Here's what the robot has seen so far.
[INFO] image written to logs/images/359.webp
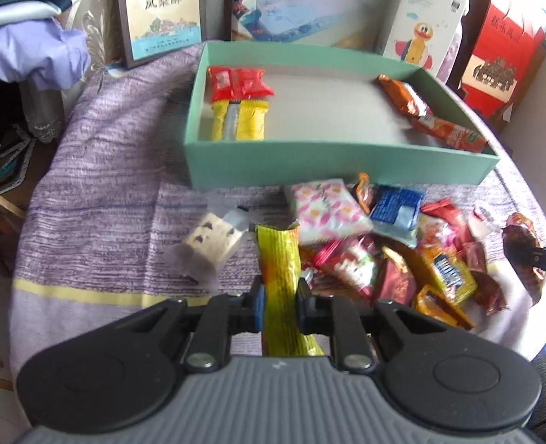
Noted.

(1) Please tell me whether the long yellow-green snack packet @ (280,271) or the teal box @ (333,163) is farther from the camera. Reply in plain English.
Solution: Looks like the teal box.
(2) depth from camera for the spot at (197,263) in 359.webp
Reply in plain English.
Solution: I'd estimate 0.206 m.
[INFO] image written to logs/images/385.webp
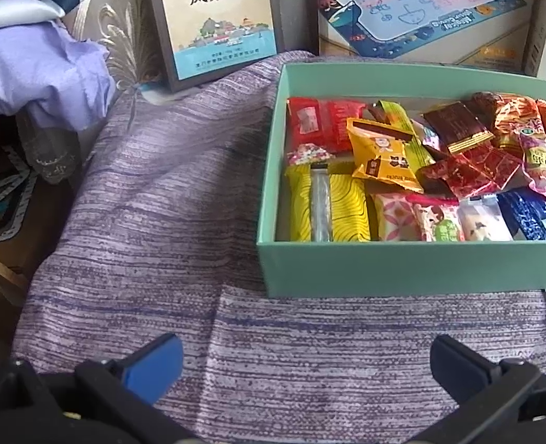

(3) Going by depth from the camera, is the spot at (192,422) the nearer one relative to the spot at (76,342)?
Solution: yes
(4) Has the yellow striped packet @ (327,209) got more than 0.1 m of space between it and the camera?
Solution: yes
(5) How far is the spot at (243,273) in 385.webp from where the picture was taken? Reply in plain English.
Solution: 0.275 m, roughly.
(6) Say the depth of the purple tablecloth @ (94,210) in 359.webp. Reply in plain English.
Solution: I'd estimate 0.220 m.
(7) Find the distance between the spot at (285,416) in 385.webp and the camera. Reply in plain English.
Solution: 0.206 m from the camera.
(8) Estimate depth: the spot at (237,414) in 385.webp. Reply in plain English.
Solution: About 0.208 m from the camera.
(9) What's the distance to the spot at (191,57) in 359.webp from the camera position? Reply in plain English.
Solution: Close to 0.396 m.
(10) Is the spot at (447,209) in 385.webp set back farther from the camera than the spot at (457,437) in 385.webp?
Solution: yes
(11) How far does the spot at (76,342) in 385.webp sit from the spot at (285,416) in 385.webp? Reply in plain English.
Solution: Roughly 0.159 m.
